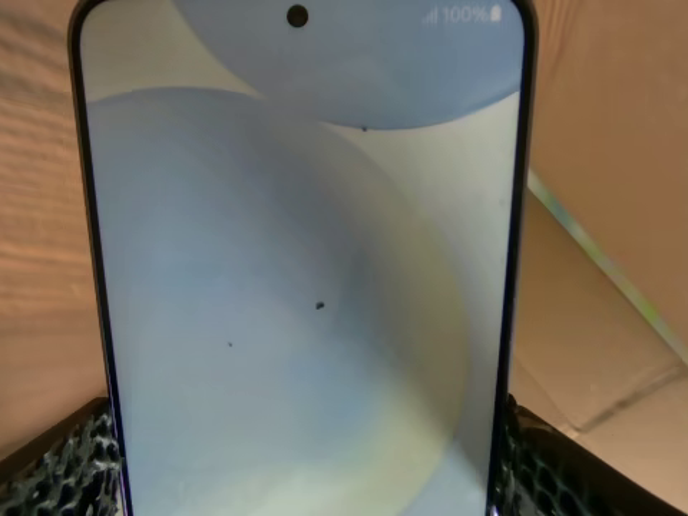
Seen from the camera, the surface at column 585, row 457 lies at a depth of 2.7 in.
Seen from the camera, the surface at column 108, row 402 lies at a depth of 3.3 in.
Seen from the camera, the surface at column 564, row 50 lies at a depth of 18.8 in.
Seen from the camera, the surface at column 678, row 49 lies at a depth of 13.9 in.
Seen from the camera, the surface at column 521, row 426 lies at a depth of 3.3 in.
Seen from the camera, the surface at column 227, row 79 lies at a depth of 2.9 in.
